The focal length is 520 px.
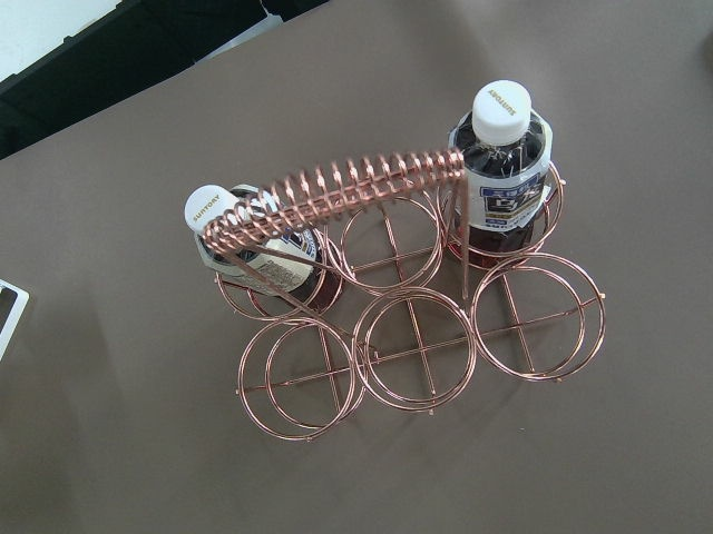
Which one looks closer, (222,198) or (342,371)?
(222,198)

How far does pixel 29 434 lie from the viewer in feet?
1.73

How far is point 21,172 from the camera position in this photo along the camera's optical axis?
0.58 metres

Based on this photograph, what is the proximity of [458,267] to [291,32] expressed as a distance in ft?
1.00

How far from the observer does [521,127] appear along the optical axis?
278mm

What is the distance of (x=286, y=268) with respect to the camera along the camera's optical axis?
34.7cm

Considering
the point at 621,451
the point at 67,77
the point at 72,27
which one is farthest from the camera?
the point at 72,27

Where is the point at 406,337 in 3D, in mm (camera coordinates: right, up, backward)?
(45, -62, -476)

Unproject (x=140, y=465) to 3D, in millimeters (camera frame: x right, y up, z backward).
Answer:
(-209, -190, -501)

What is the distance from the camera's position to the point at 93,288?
539mm

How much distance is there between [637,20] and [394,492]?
48.9 centimetres

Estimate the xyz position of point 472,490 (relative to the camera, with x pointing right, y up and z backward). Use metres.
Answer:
(0.100, -0.190, -0.446)

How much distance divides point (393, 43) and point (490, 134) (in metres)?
0.29

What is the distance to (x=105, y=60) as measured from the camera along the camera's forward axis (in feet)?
1.86

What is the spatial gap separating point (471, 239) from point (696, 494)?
0.28 m

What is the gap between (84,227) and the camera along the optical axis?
552 mm

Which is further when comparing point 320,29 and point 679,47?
point 320,29

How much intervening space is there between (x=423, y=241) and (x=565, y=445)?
8.45 inches

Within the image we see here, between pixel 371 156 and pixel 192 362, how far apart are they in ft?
0.88

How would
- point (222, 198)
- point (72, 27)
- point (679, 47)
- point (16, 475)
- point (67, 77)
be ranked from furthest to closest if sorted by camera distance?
point (72, 27), point (67, 77), point (16, 475), point (679, 47), point (222, 198)

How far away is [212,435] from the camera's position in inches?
19.43

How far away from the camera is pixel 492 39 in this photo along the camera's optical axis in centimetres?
50.6

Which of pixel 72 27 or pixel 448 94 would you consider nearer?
pixel 448 94
